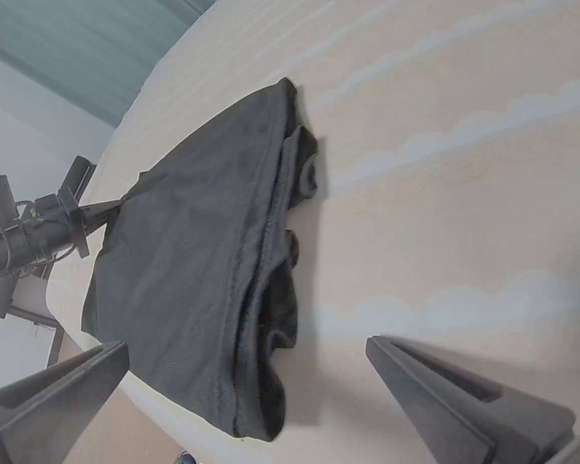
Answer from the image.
What's the distance between the surface at (78, 267) and the surface at (134, 44), in centimeters?
Answer: ~179.7 cm.
What's the distance between the surface at (401, 148) and the surface at (472, 107), in centimeters?
Answer: ~4.2 cm.
What's the distance between the surface at (232, 137) and the surface at (326, 169), in centimeters?
Answer: ~9.3 cm.
Please report the distance between the lens and the surface at (78, 267). I need it in centimeters.
Answer: ~46.4 cm.
Say whether the surface at (134, 44) sits closer to the lens than the surface at (276, 74) does.
Answer: No.
For this image, determine the depth of the surface at (326, 169). I need it in centimeters.
Answer: ~15.5 cm.
